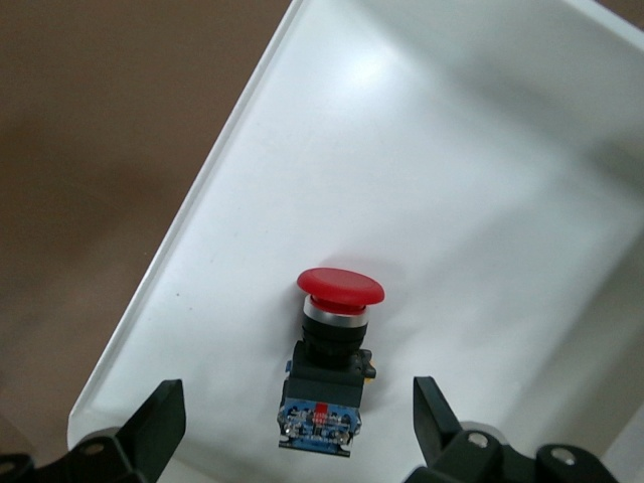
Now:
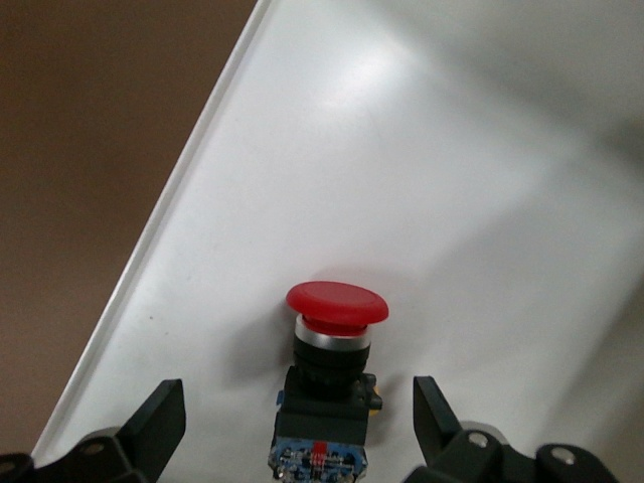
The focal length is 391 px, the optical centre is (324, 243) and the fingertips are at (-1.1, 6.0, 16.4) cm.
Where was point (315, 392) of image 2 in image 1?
[319, 361]
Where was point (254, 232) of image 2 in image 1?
[270, 223]
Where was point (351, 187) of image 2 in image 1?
[357, 186]
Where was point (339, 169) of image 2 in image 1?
[346, 170]
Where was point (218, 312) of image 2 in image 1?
[237, 290]
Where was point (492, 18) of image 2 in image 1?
[486, 42]
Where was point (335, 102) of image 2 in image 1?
[345, 111]
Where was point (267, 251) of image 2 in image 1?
[281, 239]
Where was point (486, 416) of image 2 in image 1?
[467, 392]
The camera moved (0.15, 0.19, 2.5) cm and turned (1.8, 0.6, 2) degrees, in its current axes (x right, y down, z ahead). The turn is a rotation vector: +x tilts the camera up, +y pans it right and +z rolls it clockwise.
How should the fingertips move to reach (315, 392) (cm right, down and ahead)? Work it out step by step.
In image 1: (319, 361)
Lens distortion: small
Without the rotation = (319, 361) rotated by (-1.8, -0.6, -2) degrees = (319, 375)
Shift in y = 375 - 392 = -17 px
Pixels from centre = 375 - 243 = 132 px
Depth = (focal length * move down - pixels from centre * move ahead) / shift = (391 * 0.19 - 132 * 2.5) / (-17) = (74.29 - 330) / (-17) = -255.71 / (-17) = 15.0 cm
Right of the camera = (x - centre x) * depth / focal length = (315 - 324) * 15.0 / 391 = -0.3 cm
Down from the camera = (y - centre y) * depth / focal length = (392 - 243) * 15.0 / 391 = 5.7 cm
Offset = (right, down, depth) - fingertips = (-0.3, 5.7, 15.0) - (-1.1, 6.0, 16.4) = (0.8, -0.3, -1.4) cm
Is that point where the fingertips would close? yes
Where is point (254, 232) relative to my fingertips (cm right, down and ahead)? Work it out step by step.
In image 1: (270, 223)
Lens distortion: small, but the point shifts too little to triangulate reliably
Depth by eye ~ 17.2 cm
Right of the camera = (x - centre x) * depth / focal length = (254 - 324) * 17.2 / 391 = -3.1 cm
Down from the camera = (y - centre y) * depth / focal length = (232 - 243) * 17.2 / 391 = -0.5 cm
Offset = (right, down, depth) - fingertips = (-3.1, -0.5, 17.2) - (-1.1, 6.0, 16.4) = (-2.0, -6.5, 0.8) cm
Is that point where the fingertips would close? no
